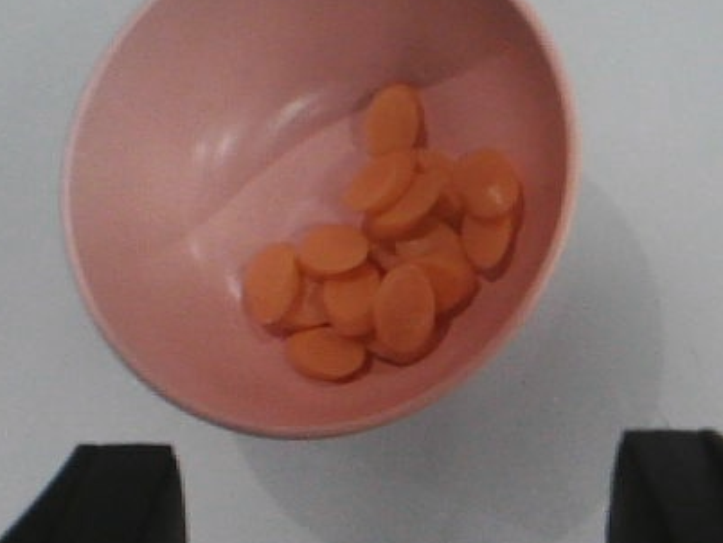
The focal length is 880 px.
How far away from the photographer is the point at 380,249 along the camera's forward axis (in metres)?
0.268

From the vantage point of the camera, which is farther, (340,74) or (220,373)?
(340,74)

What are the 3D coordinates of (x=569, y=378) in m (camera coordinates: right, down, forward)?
(0.061, 0.032, 0.261)

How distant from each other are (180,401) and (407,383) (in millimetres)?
59

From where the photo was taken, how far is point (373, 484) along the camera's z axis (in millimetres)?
269

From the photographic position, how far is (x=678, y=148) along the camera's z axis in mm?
263

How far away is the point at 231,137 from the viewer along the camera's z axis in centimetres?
28.0

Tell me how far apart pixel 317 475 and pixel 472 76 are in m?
0.130

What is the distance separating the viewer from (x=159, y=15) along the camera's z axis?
24.5 centimetres

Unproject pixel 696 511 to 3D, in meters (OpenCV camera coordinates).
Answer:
(0.035, 0.025, 0.094)

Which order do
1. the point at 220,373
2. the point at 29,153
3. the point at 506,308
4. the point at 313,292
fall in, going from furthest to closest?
the point at 29,153, the point at 313,292, the point at 220,373, the point at 506,308

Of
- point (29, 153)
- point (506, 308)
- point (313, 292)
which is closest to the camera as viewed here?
point (506, 308)

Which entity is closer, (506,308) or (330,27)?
(506,308)

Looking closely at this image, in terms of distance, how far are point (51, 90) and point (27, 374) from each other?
0.099 m

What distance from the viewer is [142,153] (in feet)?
0.862

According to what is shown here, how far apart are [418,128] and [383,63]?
0.023 metres

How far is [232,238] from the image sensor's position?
283 mm

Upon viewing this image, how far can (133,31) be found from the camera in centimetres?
24.3

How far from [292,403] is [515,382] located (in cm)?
6.9

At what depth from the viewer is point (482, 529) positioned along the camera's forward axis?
26.0cm

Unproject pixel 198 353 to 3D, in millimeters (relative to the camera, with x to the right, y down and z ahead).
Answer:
(-47, 23, 254)

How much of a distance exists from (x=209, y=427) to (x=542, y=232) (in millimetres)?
124

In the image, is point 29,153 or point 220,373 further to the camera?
point 29,153
